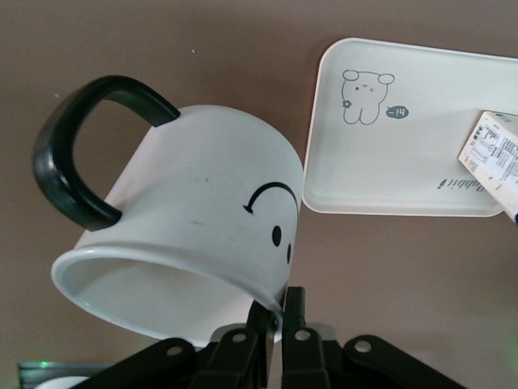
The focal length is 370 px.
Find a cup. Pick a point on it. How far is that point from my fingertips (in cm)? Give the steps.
Where the fingertips would meet: pixel (280, 307), depth ≈ 16.4 cm
Cup: pixel (189, 240), depth ≈ 12.0 cm
Ahead = object depth - fingertip depth = 12.0 - 16.4 = -4.4 cm
Right of the fingertips ≈ -2.8 cm
Down from the fingertips ≈ -3.9 cm
Distance = √(ahead² + right² + down²) = √((-4.4)² + (-2.8)² + (-3.9)²) = 6.5 cm
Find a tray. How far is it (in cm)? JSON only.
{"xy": [398, 108], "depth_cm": 42.4}
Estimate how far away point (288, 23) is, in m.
0.363
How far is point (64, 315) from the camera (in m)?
0.512
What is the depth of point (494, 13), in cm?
38.5
